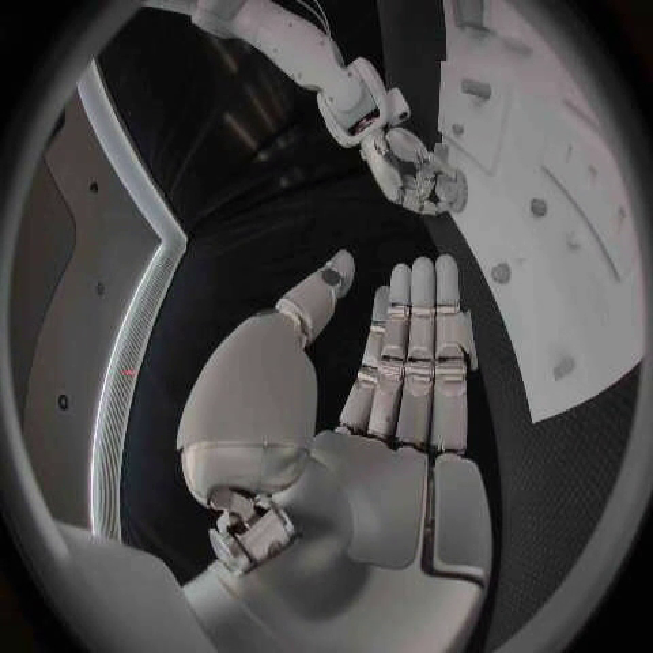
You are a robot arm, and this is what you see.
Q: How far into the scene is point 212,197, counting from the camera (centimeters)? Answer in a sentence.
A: The depth of point 212,197 is 123.3 cm.
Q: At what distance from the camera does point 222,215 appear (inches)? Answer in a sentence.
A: Point 222,215 is at a depth of 53.9 in.
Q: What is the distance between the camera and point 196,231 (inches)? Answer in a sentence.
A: Point 196,231 sits 56.6 in from the camera.
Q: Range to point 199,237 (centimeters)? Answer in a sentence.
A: Seen from the camera, point 199,237 lies at a depth of 148.2 cm.
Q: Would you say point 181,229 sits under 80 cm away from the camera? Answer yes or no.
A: no
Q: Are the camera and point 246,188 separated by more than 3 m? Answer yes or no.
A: no
